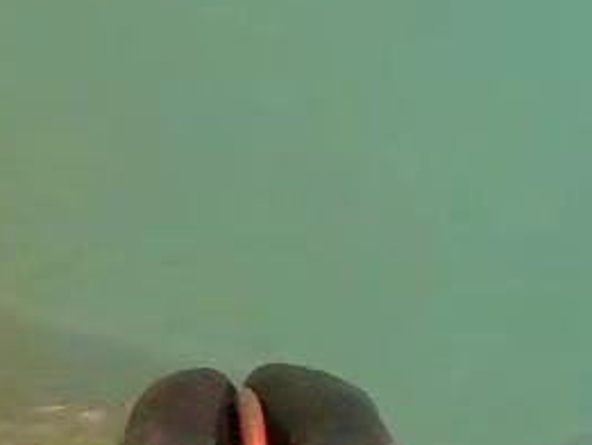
### Could you figure out which of the point at (7, 259) and the point at (218, 407) is farther away?
A. the point at (218, 407)
B. the point at (7, 259)
B.

### i need the depth for the point at (60, 273)
A. 0.080 meters
B. 0.124 meters
C. 0.033 meters
D. 0.052 meters
B.

### Give the depth of the point at (26, 234) relative to the camera.
A. 0.121 meters
B. 0.234 meters
A.

### Please estimate how far the point at (60, 273) lies from the point at (19, 318).
0.009 meters.

